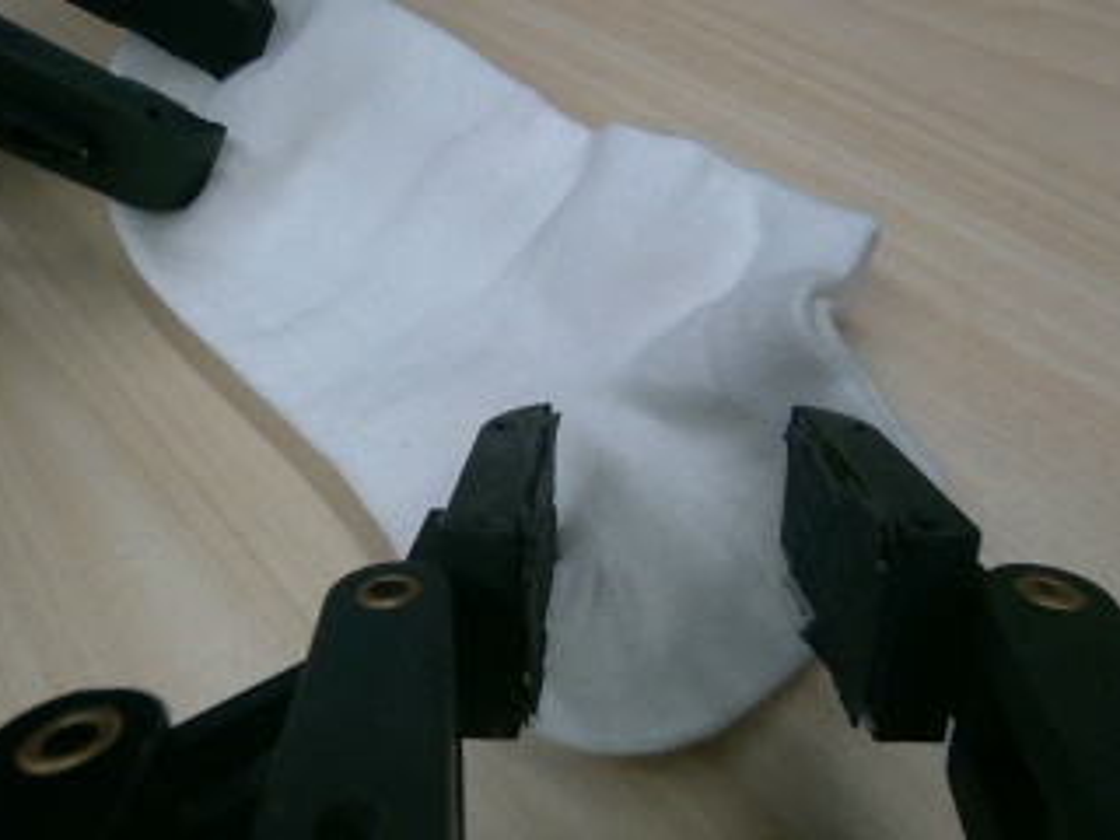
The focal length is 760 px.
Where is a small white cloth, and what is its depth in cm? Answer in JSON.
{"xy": [449, 257], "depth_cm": 13.8}
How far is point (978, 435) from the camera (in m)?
0.119
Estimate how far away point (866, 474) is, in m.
0.077
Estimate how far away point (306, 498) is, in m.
0.128
